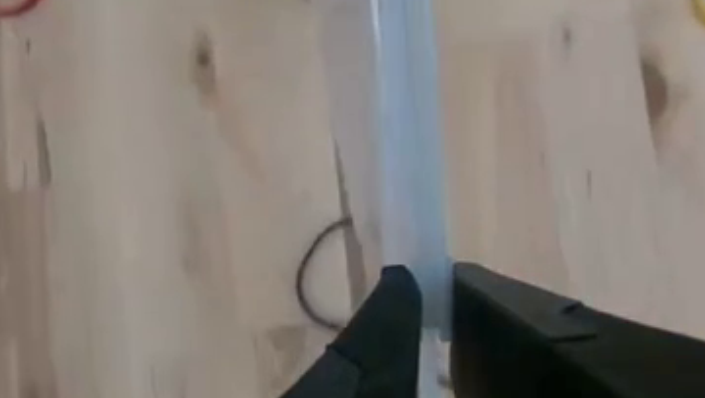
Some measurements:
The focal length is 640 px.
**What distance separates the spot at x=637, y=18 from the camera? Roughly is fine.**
26 cm

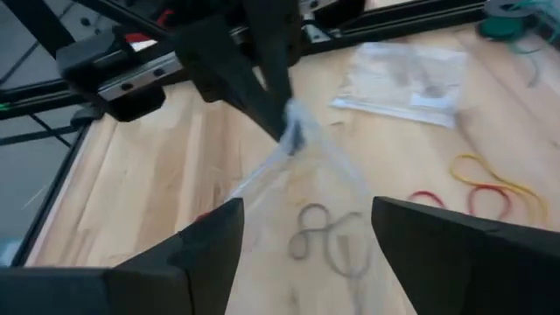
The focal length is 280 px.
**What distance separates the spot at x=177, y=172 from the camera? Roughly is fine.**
38 cm

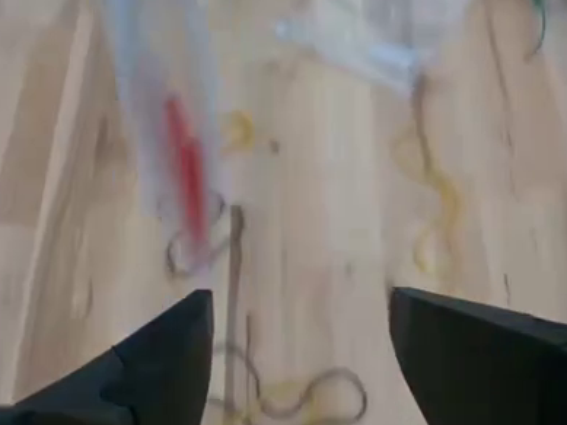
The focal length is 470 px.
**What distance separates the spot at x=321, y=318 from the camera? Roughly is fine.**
39 cm

